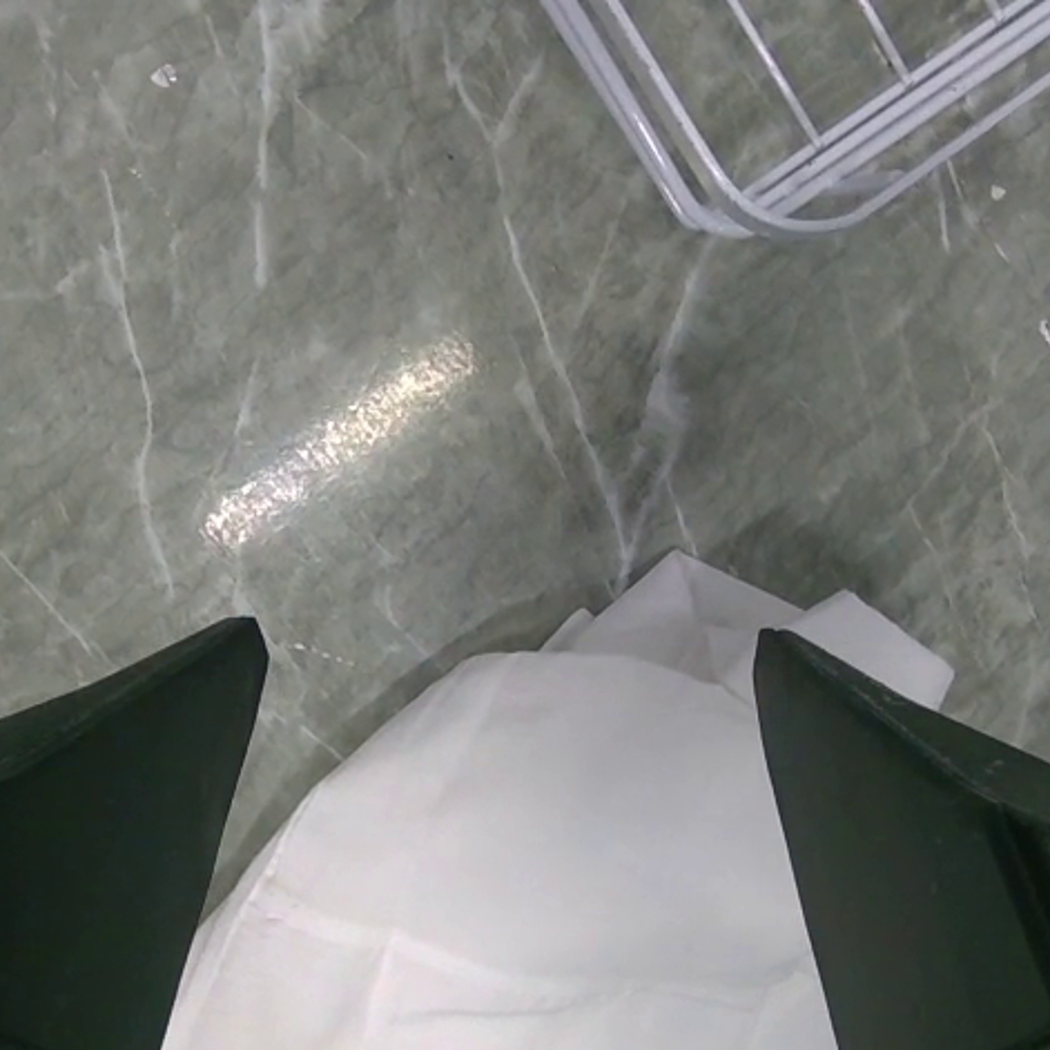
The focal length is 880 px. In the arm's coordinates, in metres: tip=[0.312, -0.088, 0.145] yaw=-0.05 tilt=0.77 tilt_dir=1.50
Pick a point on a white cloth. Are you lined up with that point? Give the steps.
White cloth: pixel (536, 879)
Where the gripper would land if lowered straight down: (521, 547)
Gap right in the image ≈ 0.005 m
Gap up in the image ≈ -0.092 m
Image right, in the arm's axes = (cos(yaw), sin(yaw)) = (cos(-0.05), sin(-0.05)) = (0.999, -0.050)
Image up, in the arm's axes = (-sin(yaw), cos(yaw)) = (0.050, 0.999)
Move = gap right × image right + gap up × image up = 0.005 × (0.999, -0.050) + (-0.092) × (0.050, 0.999) = (0.000, -0.092) m
Goal = tip + move = (0.312, -0.088) + (0.000, -0.092) = (0.312, -0.180) m
Distance to move = √(0.000² + (-0.092)²) = 0.092 m
Lined up (within 0.02 m)? 0.092 ≥ 0.02, so no
